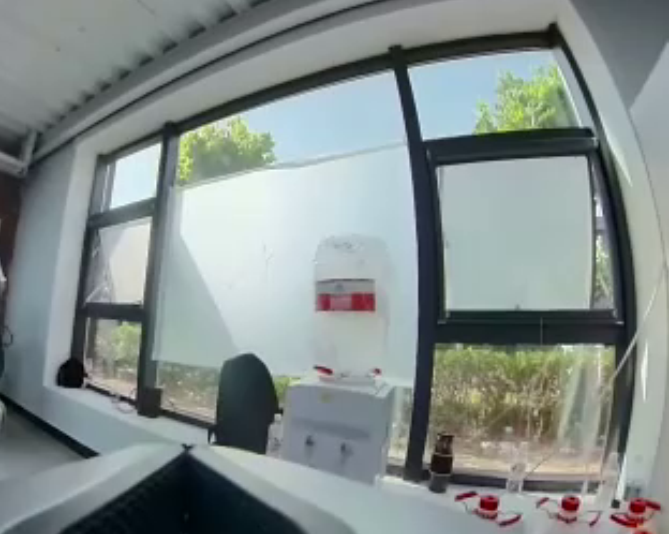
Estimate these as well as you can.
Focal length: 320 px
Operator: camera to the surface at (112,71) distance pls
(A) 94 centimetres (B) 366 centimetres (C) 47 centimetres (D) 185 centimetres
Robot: D
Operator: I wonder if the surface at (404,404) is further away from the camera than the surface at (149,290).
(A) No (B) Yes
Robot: A
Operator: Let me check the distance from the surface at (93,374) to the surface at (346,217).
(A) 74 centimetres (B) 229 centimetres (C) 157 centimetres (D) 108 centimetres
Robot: B
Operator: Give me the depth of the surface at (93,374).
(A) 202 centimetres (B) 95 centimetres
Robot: A
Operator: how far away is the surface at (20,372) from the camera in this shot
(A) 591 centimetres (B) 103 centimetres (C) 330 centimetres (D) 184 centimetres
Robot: D
